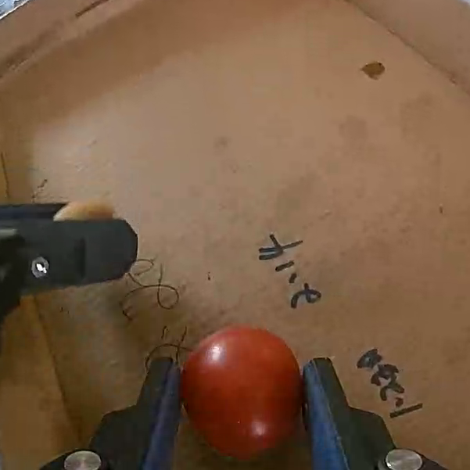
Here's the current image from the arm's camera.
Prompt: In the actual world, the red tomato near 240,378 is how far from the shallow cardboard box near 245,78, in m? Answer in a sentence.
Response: From the red tomato near 240,378 to the shallow cardboard box near 245,78 it is 0.143 metres.

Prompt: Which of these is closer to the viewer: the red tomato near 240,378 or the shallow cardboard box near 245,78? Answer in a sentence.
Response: Comparing how far the red tomato near 240,378 and the shallow cardboard box near 245,78 are from the camera, the nearer is the red tomato.

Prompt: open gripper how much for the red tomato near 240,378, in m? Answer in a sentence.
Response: The span of the red tomato near 240,378 from edge to edge is 0.031 metres.

